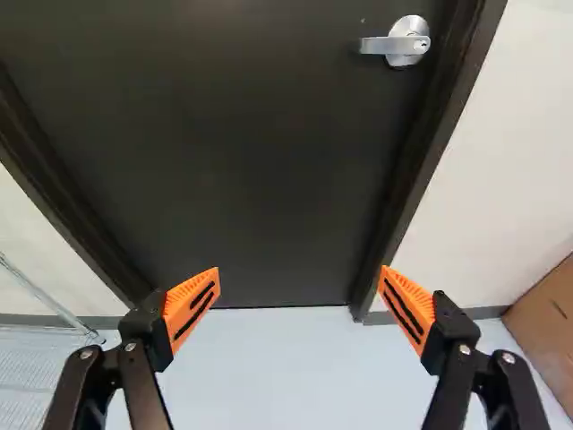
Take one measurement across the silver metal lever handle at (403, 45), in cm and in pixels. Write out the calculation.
Real size ~ 11.8 cm
Edges: (360, 45), (430, 45)
Size in the image = 430 - 360 = 70 px
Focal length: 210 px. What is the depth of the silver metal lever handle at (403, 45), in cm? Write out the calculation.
Depth = focal length * real size / size in the image = 210 * 11.8 / 70 = 35.4 cm
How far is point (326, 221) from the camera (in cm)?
70.2
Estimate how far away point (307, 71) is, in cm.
43.8
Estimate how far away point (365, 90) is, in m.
0.462
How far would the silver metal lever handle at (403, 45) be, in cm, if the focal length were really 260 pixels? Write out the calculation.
Depth = focal length * real size / size in the image = 260 * 11.8 / 70 = 43.8 cm
